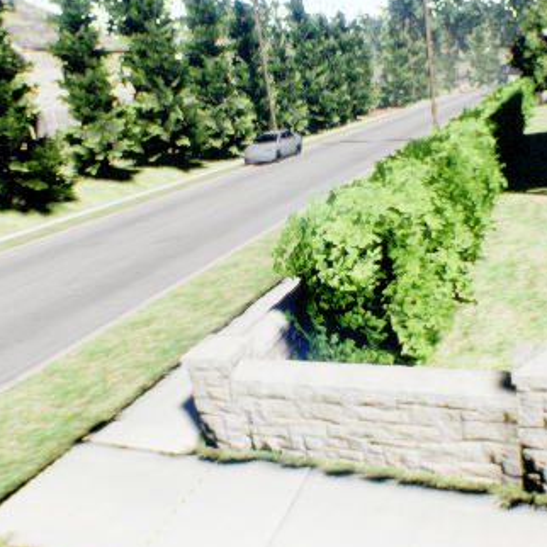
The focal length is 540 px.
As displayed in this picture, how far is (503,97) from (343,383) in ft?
66.7

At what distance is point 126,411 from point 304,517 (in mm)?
2569

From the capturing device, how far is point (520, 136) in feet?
66.9

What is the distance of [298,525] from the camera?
11.9 ft

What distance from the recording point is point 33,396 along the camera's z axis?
633 cm

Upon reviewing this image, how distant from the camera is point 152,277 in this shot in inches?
434

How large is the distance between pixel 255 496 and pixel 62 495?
1.65 m

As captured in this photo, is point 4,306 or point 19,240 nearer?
point 4,306

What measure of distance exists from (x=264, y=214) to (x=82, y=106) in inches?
561

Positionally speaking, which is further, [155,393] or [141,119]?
[141,119]

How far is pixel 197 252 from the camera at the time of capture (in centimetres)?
1249

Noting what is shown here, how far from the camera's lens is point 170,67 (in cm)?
2983

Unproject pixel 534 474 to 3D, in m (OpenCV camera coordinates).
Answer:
(1.69, 1.30, 3.49)

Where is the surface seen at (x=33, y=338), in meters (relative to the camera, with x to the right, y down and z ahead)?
(-3.79, 1.03, 8.67)

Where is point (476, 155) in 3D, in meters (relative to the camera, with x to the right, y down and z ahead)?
(3.27, -1.91, 8.67)

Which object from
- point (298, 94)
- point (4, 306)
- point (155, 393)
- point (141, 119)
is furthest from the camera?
point (298, 94)

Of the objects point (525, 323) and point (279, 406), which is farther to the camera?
point (525, 323)

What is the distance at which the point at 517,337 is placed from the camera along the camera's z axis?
5808 mm

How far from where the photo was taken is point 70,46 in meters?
25.1

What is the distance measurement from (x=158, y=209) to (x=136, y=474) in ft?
55.0

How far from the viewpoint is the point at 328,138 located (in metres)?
41.6

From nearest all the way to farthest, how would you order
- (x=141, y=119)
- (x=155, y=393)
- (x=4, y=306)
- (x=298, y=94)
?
(x=155, y=393), (x=4, y=306), (x=141, y=119), (x=298, y=94)

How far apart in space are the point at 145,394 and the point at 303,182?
1581 centimetres
